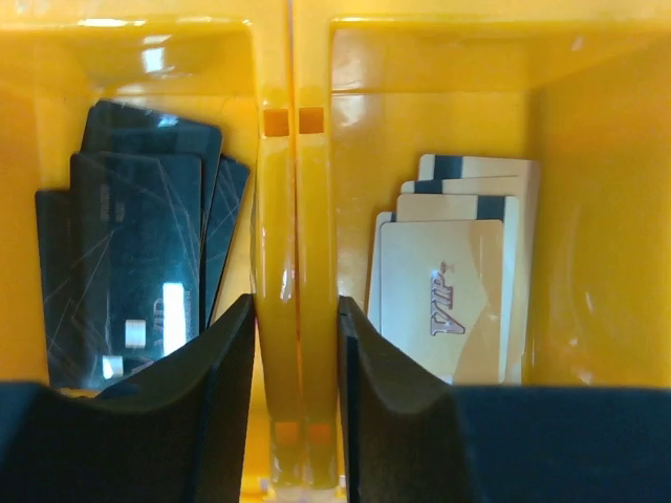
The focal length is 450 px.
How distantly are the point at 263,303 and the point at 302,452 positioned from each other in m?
0.047

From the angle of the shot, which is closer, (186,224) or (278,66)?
(278,66)

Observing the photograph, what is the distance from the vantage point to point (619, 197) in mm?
158

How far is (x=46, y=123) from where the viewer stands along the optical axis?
0.596 ft

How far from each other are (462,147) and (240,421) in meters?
0.151

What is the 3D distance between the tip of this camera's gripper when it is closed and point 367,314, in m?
0.057

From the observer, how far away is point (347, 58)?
0.148m

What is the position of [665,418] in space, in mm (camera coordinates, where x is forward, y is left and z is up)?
(33, -24, -12)

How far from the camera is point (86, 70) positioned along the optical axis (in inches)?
5.97

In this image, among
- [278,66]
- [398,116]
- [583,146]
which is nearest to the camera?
[278,66]

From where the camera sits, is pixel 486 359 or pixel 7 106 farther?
pixel 486 359

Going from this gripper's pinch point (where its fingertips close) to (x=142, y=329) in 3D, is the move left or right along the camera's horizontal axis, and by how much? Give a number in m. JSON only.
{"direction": "left", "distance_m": 0.070}

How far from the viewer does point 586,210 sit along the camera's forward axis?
0.569 ft

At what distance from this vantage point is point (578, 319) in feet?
0.590

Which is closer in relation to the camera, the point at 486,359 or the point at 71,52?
the point at 71,52

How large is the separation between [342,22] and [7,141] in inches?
5.33

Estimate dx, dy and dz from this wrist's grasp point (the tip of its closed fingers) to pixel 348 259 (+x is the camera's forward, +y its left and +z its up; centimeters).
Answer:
(5.3, -1.8, 1.5)

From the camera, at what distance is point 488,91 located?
0.648ft

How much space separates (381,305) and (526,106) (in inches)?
4.26

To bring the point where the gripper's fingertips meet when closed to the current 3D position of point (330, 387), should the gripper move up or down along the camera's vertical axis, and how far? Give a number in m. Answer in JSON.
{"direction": "down", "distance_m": 0.021}

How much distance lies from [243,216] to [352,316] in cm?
9.3

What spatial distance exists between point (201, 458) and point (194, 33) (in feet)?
0.356

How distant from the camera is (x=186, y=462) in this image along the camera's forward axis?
6.1cm

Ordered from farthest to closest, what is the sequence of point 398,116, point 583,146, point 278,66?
point 398,116 → point 583,146 → point 278,66

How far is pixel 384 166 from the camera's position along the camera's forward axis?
0.650 ft

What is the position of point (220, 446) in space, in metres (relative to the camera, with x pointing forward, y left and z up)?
(0.082, 0.021, -0.036)

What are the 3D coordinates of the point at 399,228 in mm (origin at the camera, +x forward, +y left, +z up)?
(195, -27, 10)
